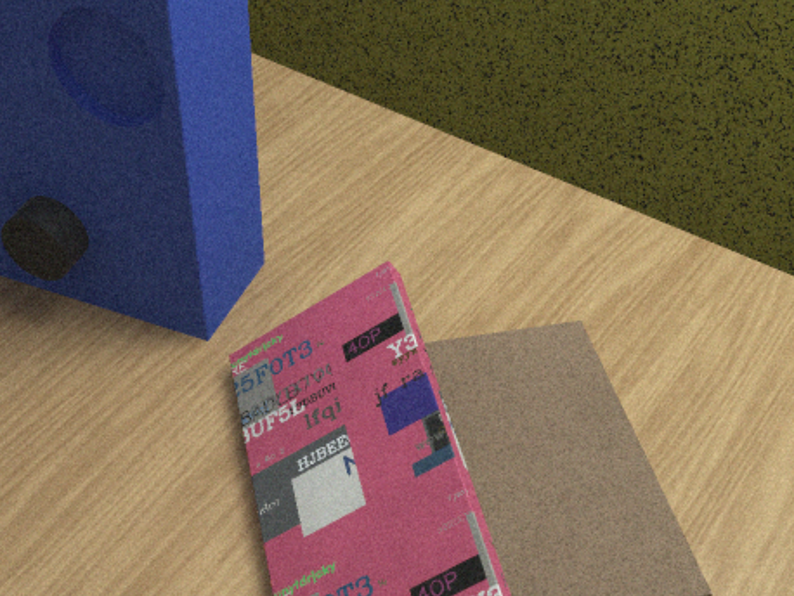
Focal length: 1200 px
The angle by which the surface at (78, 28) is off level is 90 degrees.
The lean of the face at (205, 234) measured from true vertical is 0 degrees.
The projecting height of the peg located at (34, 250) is 15 mm.
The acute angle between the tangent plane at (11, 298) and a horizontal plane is 0 degrees.
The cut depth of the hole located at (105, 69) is 7 mm.
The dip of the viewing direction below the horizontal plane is 43 degrees.
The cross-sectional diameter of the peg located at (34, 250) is 30 mm.
